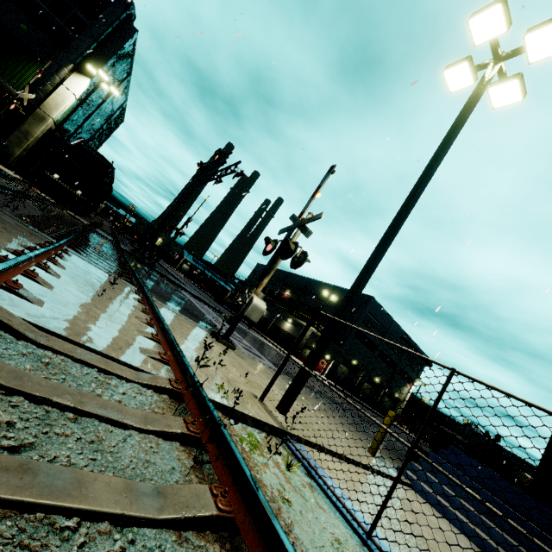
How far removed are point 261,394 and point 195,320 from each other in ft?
23.6

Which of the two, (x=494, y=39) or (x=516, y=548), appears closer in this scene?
(x=516, y=548)

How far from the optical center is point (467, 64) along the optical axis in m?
7.23

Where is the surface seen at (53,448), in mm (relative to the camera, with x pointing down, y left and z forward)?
(950, 1225, 1517)

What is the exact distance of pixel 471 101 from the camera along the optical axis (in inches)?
256

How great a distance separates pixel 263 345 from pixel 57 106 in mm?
24635

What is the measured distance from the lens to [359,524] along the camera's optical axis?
3057 millimetres

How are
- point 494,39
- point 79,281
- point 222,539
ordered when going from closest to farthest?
point 222,539 → point 79,281 → point 494,39

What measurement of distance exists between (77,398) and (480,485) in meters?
10.2

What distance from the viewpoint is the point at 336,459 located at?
5086 mm

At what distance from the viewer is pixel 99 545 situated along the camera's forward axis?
122cm

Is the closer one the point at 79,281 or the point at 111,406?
the point at 111,406

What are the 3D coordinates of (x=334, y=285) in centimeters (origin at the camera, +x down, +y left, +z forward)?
(188, -1101, 5222)

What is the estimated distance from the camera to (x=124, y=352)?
10.5ft

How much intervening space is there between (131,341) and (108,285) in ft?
9.13

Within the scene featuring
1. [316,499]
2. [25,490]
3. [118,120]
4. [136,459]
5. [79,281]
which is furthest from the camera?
[118,120]

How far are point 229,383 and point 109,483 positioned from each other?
3424mm

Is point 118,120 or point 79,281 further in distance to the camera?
point 118,120

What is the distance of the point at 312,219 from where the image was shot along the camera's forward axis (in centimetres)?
888

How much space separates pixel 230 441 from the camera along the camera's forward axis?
2236mm

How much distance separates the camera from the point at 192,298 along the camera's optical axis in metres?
22.3

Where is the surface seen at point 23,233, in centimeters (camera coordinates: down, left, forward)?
(-83, 493, 539)

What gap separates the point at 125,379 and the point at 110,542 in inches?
63.7
